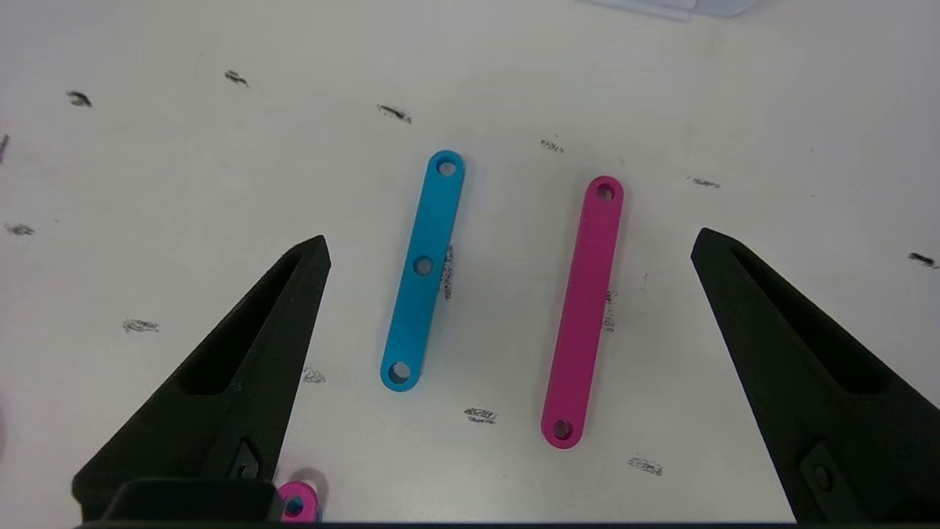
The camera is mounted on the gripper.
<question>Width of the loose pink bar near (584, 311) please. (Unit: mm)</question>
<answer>Around 20 millimeters across.</answer>
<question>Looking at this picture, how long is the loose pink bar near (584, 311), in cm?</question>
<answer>About 13 centimeters.</answer>
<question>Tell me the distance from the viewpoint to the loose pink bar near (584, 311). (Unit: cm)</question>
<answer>Estimated at 22 centimeters.</answer>
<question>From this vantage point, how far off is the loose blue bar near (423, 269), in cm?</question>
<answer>Its depth is about 23 centimeters.</answer>
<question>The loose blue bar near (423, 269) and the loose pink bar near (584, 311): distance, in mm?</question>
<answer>About 78 millimeters, straight-line.</answer>
